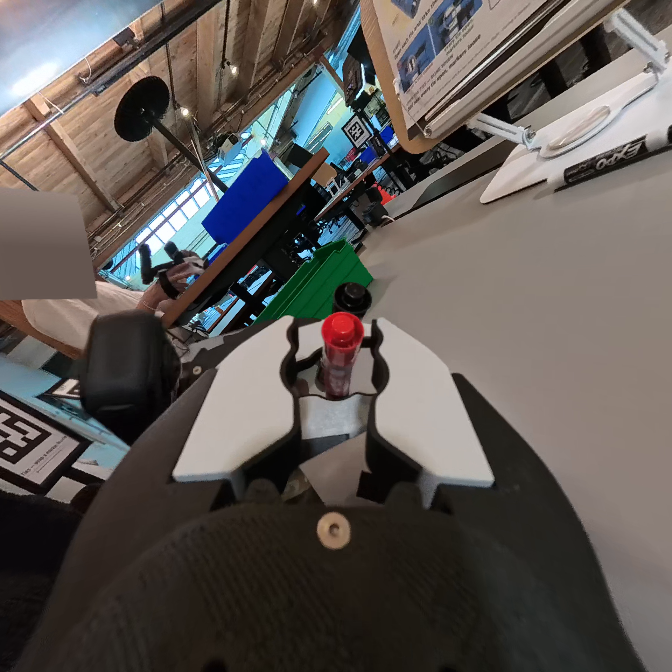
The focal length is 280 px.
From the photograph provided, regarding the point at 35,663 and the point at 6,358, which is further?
the point at 6,358

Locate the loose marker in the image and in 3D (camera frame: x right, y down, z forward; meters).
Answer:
[610,160], at (0.273, -0.175, 0.280)

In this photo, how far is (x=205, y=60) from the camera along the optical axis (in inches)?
168.78

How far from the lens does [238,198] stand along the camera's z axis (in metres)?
0.822

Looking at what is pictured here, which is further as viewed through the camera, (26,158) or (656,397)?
(26,158)

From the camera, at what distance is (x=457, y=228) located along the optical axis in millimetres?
457

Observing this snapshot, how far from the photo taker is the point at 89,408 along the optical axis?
3.95 inches

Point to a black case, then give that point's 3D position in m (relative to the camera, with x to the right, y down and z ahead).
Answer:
(123, 363), at (-0.080, 0.010, 0.106)

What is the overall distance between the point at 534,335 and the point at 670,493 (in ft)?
0.413

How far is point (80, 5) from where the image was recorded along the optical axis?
174.1 centimetres

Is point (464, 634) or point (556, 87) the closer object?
point (464, 634)

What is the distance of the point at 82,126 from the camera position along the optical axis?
347.1 centimetres

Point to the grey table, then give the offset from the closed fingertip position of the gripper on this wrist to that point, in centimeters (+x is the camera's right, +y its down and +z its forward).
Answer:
[509,291], offset (17.5, -3.8, 13.9)

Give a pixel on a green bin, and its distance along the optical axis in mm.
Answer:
(320, 287), 536 mm

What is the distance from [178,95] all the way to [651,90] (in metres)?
6.312

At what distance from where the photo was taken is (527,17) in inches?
10.20

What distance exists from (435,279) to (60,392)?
172.3 cm

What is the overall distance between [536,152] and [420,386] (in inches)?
20.21

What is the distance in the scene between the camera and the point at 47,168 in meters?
3.526

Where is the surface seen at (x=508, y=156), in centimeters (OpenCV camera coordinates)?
(30.1, -31.3, 49.3)

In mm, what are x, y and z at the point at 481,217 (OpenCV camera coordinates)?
(218, -178, 423)
